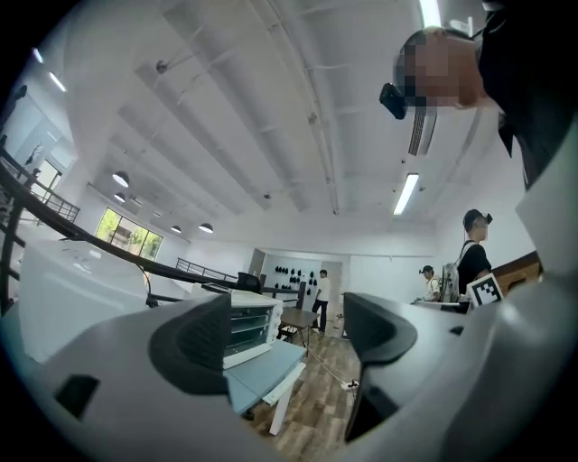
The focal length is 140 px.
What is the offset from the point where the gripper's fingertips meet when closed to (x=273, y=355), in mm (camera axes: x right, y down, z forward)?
(-85, 561, 410)

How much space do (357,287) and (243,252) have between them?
4010 mm

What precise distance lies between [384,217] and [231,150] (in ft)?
14.783

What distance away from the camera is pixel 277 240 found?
4.551 metres

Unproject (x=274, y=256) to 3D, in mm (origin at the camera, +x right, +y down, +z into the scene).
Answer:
(-708, 1294, 6329)

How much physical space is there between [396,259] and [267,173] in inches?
162.57

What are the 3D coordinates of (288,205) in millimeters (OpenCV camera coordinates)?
(-17, -836, 4615)

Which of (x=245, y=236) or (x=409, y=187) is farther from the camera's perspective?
(x=245, y=236)

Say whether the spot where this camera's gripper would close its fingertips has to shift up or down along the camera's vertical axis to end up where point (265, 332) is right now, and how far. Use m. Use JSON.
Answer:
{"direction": "down", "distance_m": 0.492}

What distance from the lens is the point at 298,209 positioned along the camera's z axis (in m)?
4.428

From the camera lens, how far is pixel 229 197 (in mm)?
4799

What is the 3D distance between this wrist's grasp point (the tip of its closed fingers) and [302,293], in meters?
3.772

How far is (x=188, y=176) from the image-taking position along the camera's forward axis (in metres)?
3.567

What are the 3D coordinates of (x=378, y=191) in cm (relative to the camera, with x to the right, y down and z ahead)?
(220.2, -92.9, 291.7)

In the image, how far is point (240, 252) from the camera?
16.545ft

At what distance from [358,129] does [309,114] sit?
2.800ft

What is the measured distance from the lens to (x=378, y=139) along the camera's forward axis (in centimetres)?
183.9

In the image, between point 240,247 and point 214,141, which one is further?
point 240,247

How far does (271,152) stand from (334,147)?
54.07 inches

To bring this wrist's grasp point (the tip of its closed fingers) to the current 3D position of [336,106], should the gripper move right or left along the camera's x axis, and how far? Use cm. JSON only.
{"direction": "right", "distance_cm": 71.4}

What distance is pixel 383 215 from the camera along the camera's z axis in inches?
138.26

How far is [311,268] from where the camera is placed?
5525mm

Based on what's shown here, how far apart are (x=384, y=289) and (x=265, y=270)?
15.834 ft

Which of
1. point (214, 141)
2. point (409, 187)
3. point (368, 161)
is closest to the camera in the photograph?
point (409, 187)

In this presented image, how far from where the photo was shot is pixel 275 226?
4.805 m

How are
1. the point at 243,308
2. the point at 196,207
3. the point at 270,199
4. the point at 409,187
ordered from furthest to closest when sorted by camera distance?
the point at 196,207, the point at 270,199, the point at 409,187, the point at 243,308

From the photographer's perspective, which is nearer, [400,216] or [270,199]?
[400,216]
